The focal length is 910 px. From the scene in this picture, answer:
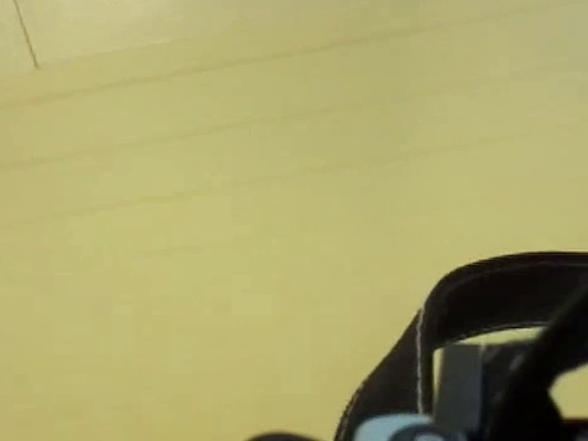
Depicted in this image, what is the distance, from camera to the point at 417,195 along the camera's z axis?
122.8cm

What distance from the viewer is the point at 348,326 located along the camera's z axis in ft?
4.244

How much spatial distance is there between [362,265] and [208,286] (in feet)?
0.709

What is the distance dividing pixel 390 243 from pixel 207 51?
354 mm

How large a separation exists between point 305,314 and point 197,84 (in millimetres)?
353

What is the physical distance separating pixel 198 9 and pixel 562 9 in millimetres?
454

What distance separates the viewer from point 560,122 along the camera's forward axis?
3.930ft

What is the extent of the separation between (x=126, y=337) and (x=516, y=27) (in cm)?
67.5

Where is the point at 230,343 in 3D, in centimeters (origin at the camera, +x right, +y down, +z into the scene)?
(-9.1, 17.8, 129.9)

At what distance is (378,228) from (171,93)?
32.8 cm

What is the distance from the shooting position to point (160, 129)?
1186 millimetres

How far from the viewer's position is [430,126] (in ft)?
3.932

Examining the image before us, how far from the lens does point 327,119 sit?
46.89 inches

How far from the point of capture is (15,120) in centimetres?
117.2

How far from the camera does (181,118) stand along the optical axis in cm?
118.2

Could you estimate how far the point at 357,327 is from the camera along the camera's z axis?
4.244 feet

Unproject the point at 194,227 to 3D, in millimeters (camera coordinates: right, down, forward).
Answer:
(-134, 11, 1235)

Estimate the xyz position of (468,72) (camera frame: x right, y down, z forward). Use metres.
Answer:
(0.224, -0.188, 1.176)
